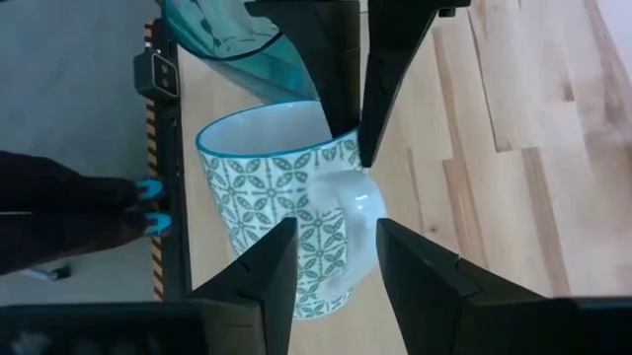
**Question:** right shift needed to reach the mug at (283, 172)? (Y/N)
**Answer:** N

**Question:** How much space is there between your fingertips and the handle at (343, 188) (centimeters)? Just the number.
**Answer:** 2

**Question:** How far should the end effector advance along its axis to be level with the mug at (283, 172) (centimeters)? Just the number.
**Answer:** 3

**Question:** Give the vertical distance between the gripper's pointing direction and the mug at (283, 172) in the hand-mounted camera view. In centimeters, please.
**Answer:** 1 up

